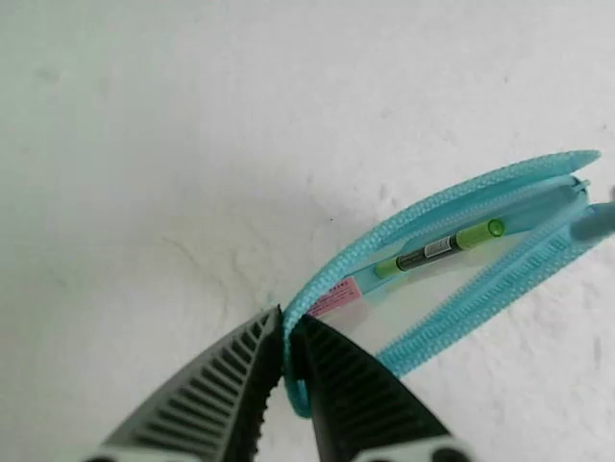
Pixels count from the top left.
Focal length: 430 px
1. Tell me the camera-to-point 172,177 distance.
342 mm
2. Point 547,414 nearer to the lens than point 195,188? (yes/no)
yes
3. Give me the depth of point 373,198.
328 mm
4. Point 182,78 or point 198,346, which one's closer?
point 198,346
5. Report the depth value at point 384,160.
334 mm
